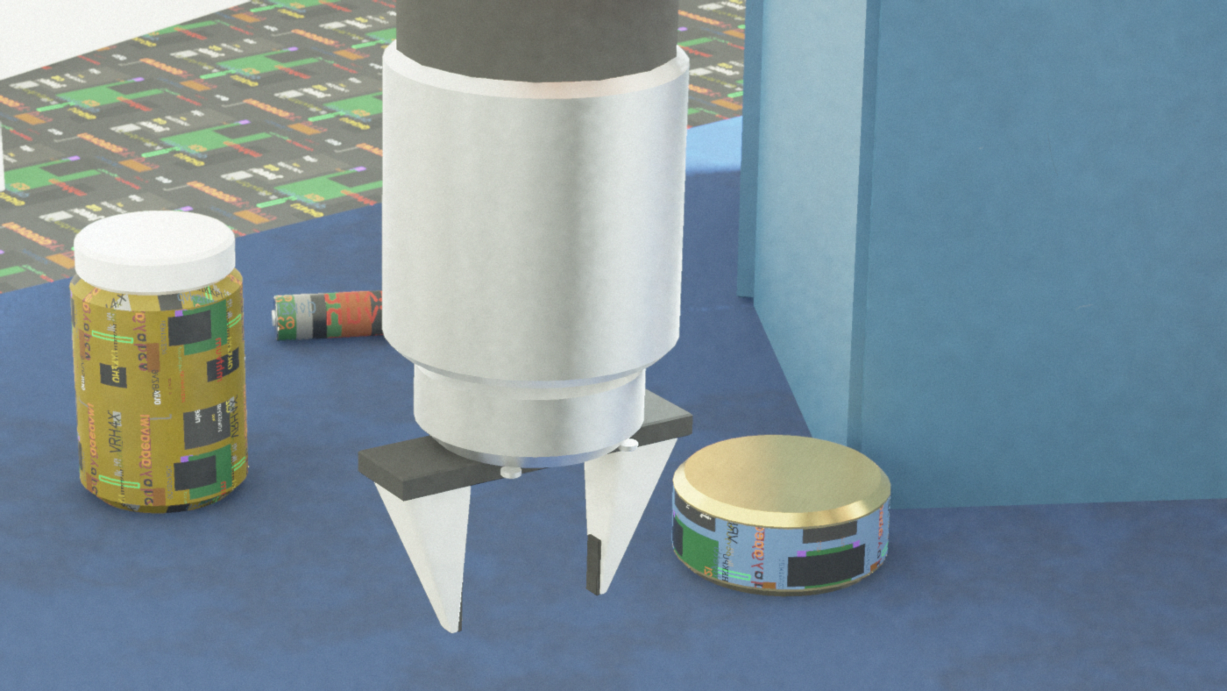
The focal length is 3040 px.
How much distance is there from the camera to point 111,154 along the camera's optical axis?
439.7cm

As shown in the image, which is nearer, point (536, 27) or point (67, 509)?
point (536, 27)

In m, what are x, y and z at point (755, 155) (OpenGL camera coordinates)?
(0.067, 0.090, -1.443)

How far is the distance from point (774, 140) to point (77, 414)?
354mm

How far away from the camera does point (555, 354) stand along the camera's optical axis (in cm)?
70.8

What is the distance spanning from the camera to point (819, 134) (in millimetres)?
1277

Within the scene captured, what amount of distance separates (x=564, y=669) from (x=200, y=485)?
20.0cm

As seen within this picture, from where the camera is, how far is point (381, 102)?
4.668 meters

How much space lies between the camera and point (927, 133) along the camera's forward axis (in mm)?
1186

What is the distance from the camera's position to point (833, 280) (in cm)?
125.4

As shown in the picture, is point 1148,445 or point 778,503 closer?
point 778,503

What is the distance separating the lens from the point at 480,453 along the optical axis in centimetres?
72.8

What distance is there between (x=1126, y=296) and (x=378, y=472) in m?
0.557

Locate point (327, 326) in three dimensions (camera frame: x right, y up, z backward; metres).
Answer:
(-0.132, 0.009, -1.405)

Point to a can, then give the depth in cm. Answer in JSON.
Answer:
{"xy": [781, 515], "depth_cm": 115.1}

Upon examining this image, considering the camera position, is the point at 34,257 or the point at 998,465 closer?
the point at 998,465

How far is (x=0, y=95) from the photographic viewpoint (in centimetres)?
467.4

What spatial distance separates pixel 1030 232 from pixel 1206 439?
12.1 cm
